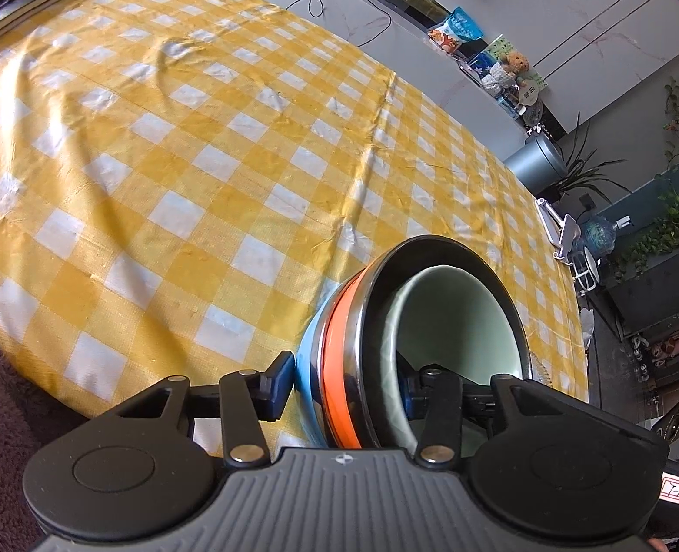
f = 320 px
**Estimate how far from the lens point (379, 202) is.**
That's 288mm.

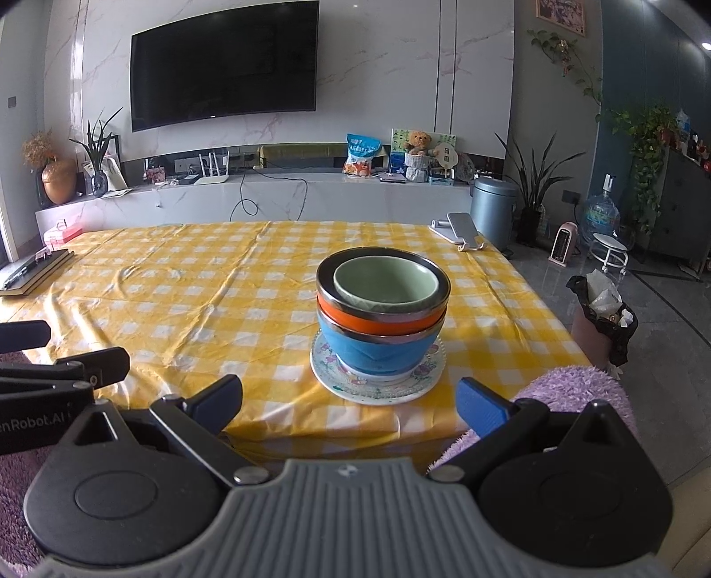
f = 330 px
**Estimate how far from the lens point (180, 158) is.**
That's 1765mm.

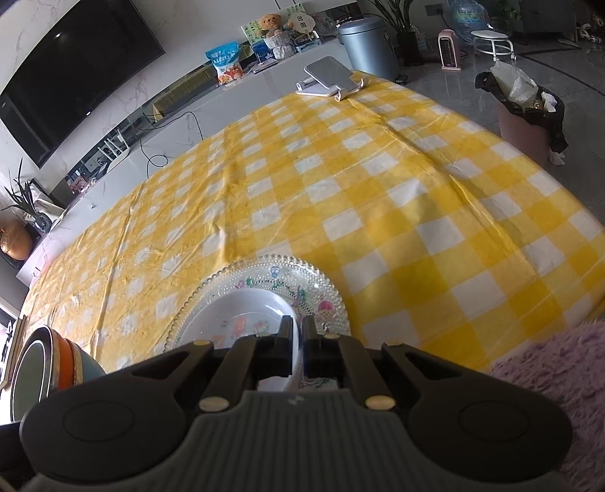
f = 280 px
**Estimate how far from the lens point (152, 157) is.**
That's 1383mm.

